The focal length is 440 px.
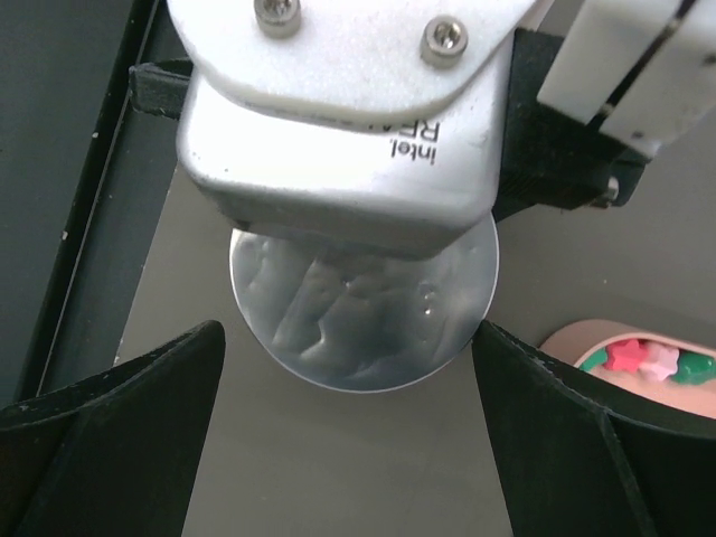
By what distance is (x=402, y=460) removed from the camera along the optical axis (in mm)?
248

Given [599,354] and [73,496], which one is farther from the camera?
[599,354]

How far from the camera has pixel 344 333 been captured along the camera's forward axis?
0.464 ft

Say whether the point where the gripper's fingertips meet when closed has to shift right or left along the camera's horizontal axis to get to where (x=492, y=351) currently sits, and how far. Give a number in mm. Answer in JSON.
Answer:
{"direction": "right", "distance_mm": 43}

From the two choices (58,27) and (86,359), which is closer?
(58,27)

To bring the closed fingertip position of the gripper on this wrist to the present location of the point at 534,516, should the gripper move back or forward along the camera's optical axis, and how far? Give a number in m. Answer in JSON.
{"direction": "back", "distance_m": 0.053}

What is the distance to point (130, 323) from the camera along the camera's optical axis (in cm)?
22.8

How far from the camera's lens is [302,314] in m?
0.141

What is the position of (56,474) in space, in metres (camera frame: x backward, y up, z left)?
(-0.065, -0.030, 0.045)

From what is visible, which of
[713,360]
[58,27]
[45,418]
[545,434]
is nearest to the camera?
[45,418]

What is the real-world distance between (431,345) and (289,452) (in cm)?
14.0

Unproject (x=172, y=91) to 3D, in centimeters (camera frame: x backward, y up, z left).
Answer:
(-10.6, 4.4, 4.5)

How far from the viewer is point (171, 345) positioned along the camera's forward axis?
0.118m

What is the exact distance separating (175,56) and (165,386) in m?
0.189

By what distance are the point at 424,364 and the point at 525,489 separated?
0.050m

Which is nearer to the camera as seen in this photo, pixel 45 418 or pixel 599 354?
pixel 45 418

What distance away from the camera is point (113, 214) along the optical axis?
235 mm

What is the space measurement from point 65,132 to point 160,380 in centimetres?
17.9

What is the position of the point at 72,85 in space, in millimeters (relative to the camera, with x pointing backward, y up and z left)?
(-211, 91, 139)

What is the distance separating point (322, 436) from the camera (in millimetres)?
243

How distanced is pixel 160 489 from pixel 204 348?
0.038 m

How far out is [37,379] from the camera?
9.38 inches

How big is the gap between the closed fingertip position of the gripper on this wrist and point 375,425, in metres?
0.117

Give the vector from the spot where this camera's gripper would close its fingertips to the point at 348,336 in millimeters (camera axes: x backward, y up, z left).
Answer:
(8, 0, -1)

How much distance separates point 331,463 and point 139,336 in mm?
125

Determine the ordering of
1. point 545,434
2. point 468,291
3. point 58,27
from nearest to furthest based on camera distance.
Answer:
point 545,434 < point 468,291 < point 58,27

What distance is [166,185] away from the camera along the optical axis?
0.233 metres
